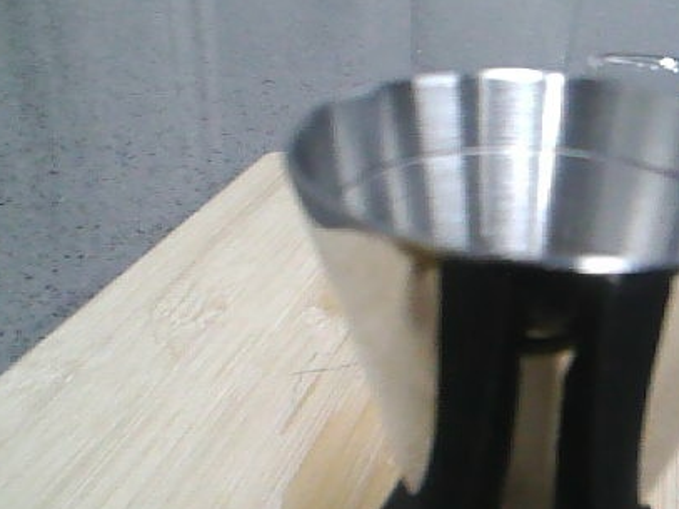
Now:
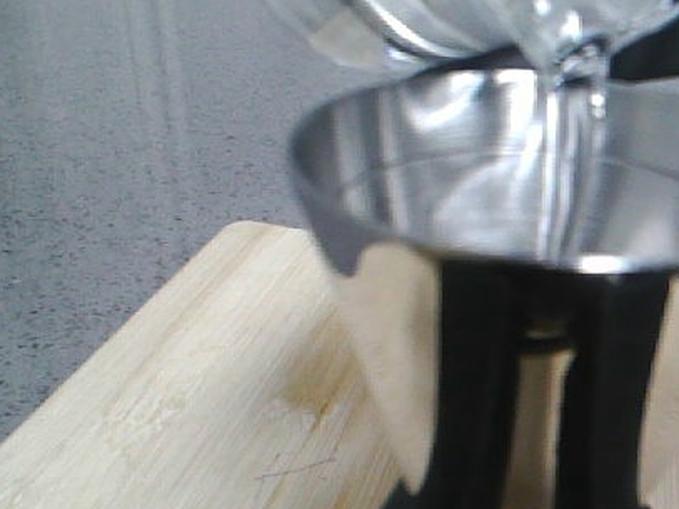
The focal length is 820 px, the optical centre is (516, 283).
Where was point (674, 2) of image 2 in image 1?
out of view
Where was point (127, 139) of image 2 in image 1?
[168, 78]
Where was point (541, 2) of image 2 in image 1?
moved
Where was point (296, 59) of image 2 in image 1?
[331, 13]
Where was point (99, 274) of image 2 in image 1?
[141, 197]
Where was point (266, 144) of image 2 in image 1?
[301, 88]
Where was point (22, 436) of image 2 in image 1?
[72, 325]
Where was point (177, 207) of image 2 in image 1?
[216, 141]
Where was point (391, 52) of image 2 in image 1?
moved
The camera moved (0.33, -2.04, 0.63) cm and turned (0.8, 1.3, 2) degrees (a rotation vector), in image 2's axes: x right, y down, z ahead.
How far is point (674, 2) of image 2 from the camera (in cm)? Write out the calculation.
Same point in image 1: out of view, so can't triangulate
Depth ≈ 10.2 cm
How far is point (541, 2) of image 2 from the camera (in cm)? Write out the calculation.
Same point in image 1: it moved, so can't triangulate
Depth ≈ 9.4 cm
